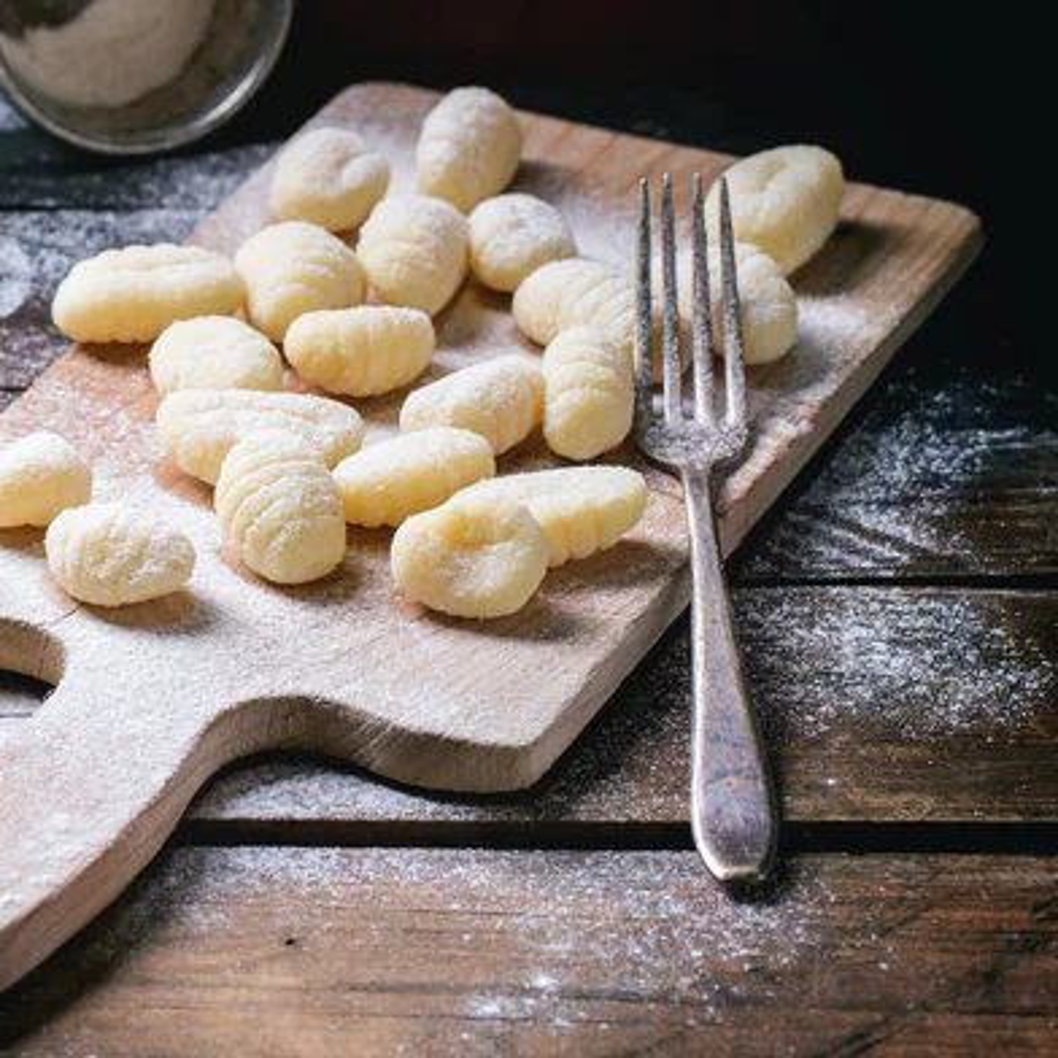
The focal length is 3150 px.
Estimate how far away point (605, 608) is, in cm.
72.8
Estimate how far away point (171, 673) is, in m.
0.706
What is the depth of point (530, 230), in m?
0.844
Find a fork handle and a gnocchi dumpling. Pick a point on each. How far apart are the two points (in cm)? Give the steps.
Fork handle: pixel (724, 716), depth ≈ 69.3 cm
Gnocchi dumpling: pixel (246, 414), depth ≈ 76.8 cm
Gap across the image ≈ 12.6 cm
Depth gap = 76.8 − 69.3 = 7.5 cm
Total distance = √(gap across the image² + depth gap²) = √(12.6² + 7.5²) = 14.7 cm
